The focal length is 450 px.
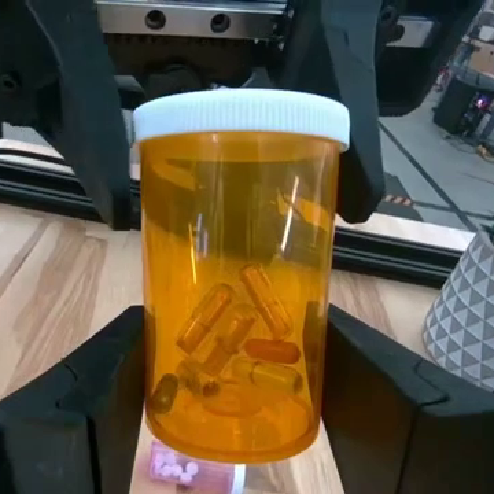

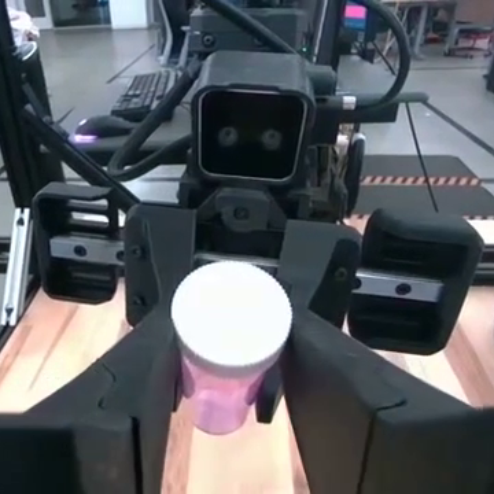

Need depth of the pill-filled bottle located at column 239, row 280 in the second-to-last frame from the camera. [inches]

About 3 in

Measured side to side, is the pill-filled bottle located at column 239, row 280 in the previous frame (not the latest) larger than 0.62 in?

Yep

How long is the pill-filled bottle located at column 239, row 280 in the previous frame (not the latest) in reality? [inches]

About 3 in

